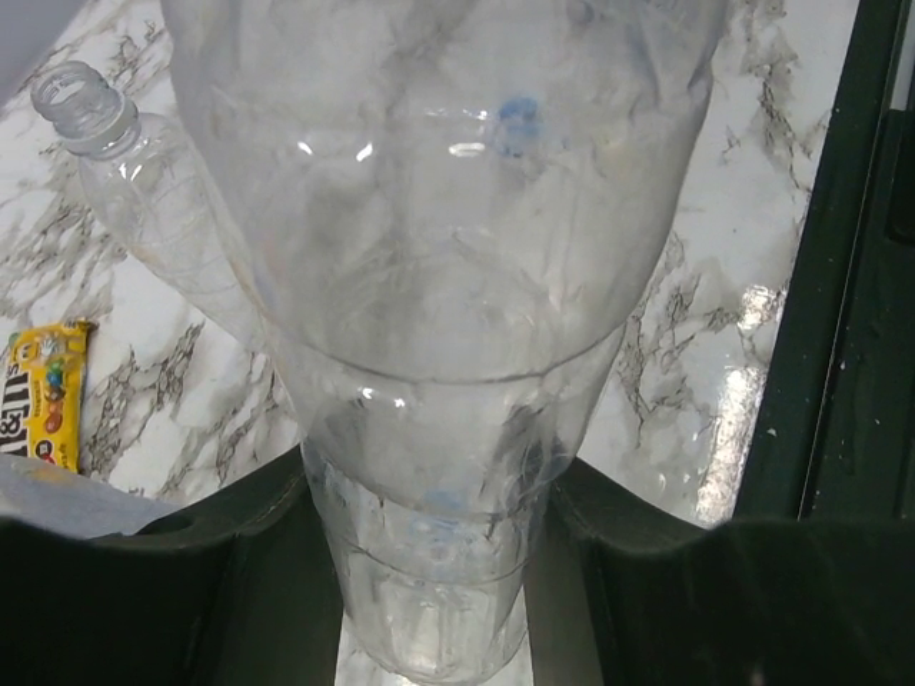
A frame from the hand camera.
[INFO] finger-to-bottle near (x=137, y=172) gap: 18.6 cm
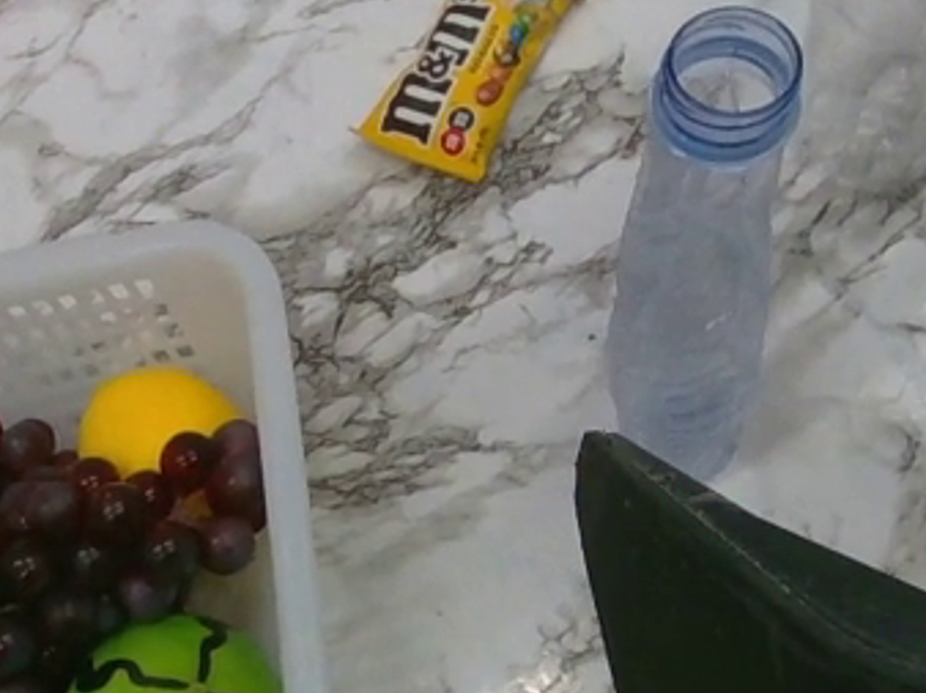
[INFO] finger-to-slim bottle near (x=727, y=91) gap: 14.5 cm
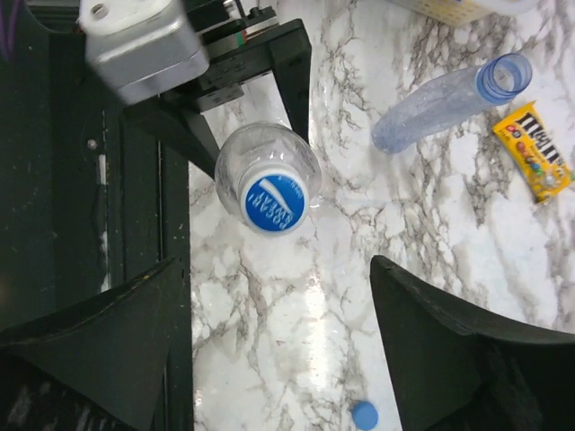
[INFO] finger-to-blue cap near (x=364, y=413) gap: 38.6 cm
